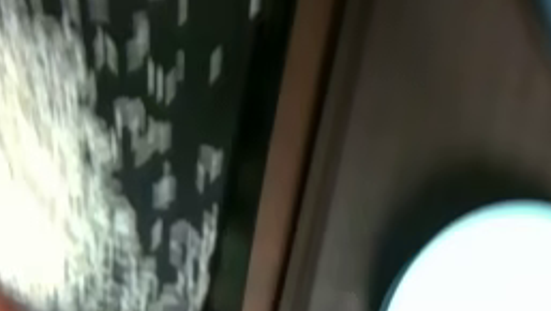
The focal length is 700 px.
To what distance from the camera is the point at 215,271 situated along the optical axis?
29.4cm

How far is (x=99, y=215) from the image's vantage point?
290 millimetres

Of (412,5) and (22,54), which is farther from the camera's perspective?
(412,5)

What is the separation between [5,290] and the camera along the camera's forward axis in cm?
27.9

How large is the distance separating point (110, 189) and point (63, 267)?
0.110 feet

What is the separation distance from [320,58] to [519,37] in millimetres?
100

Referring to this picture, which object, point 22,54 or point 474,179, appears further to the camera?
point 474,179

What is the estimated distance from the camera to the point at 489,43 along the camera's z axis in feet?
1.07

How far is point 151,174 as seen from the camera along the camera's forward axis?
29.5 centimetres

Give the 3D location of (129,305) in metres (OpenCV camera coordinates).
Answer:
(-0.055, 0.059, 0.288)

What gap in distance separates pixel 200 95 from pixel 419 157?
97mm

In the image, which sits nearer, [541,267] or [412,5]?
[541,267]

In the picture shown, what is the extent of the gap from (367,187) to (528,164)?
8.2cm

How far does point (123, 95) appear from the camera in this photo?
0.974 ft

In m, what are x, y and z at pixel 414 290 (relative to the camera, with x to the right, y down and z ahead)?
(0.060, 0.058, 0.294)

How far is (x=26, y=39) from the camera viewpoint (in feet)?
0.96

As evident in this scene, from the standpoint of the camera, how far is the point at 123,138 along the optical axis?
0.29 meters

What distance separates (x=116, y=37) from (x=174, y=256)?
89 millimetres

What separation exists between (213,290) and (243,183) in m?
0.04

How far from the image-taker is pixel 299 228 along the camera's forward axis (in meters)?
0.30

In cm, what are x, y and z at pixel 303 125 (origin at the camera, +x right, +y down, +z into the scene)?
(1.3, -1.3, 30.8)
